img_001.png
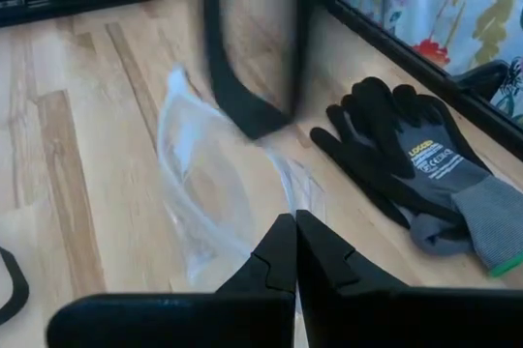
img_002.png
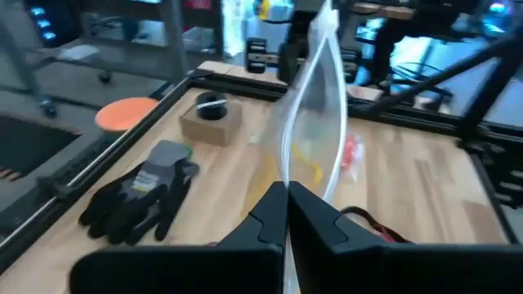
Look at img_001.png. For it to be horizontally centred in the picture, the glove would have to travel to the left.
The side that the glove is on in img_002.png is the left.
